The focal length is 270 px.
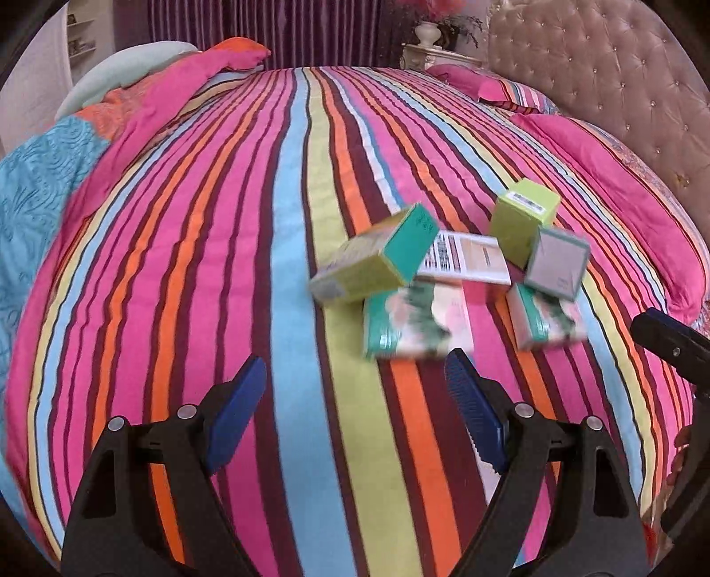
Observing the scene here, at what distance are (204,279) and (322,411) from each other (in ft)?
0.46

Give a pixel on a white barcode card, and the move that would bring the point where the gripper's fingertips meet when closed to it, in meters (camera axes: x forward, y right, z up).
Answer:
(466, 260), offset (0.057, 0.083, 0.056)

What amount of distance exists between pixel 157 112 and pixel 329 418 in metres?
0.61

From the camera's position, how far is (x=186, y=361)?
0.16m

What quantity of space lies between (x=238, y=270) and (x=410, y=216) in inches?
5.66

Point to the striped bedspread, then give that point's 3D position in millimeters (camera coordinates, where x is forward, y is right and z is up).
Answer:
(284,249), at (224, -59, 34)

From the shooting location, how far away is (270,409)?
14.9 cm

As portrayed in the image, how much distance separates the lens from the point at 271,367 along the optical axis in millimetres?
165

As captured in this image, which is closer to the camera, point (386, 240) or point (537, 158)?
point (386, 240)

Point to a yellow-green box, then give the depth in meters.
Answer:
(377, 262), 0.130 meters

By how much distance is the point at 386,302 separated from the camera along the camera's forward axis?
170 millimetres

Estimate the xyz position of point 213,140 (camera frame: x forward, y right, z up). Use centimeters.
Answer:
(36.6, -23.7, 25.1)

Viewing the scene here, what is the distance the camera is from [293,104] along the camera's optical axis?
1.577 ft

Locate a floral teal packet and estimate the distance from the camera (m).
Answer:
(415,322), 0.164 m

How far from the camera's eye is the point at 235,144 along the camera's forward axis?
346mm

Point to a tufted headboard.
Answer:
(599, 76)

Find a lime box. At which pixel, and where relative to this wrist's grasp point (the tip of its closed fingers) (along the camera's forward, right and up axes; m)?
(524, 218), offset (0.060, 0.142, 0.094)

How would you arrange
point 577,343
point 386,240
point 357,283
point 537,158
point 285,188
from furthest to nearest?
1. point 537,158
2. point 285,188
3. point 577,343
4. point 357,283
5. point 386,240

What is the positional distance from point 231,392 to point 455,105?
2.618ft

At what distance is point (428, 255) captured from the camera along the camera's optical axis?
18.8 centimetres

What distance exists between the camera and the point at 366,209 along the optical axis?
259 mm

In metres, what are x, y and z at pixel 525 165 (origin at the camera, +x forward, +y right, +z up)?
(0.384, 0.309, 0.223)

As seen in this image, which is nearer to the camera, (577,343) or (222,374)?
(222,374)
